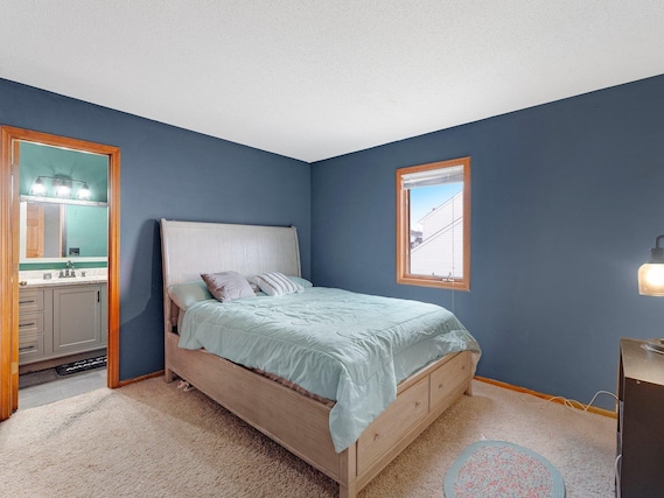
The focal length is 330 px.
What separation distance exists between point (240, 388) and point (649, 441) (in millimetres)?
2119

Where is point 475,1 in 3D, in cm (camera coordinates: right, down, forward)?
(72, -124, 161)

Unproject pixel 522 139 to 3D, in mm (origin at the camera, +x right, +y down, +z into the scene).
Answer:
(1699, -977, 2849)

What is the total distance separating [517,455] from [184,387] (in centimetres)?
268

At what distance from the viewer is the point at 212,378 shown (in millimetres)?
2556

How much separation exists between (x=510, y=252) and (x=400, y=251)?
3.80 feet

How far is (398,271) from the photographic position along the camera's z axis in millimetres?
3725

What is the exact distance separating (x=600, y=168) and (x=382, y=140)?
2.07m

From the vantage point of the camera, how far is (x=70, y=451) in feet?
6.91

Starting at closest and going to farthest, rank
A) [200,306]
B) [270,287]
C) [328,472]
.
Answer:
[328,472] < [200,306] < [270,287]

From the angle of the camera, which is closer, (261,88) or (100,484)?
(100,484)

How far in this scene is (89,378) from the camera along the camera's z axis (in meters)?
3.28

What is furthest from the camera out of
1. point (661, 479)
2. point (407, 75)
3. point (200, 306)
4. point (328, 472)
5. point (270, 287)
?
point (270, 287)

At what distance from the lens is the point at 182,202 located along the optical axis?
11.4ft

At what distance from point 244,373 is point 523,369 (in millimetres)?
2389

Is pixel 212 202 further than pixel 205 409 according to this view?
Yes

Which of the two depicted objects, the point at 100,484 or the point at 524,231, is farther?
the point at 524,231

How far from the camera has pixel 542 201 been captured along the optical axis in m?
2.75

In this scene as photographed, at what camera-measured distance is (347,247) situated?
428 centimetres

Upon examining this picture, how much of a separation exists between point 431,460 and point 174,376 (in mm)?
2498

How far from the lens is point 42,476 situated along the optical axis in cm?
189

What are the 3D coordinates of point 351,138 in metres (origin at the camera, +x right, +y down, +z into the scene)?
(0.23, -1.26, 3.68)

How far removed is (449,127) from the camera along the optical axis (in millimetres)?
3308
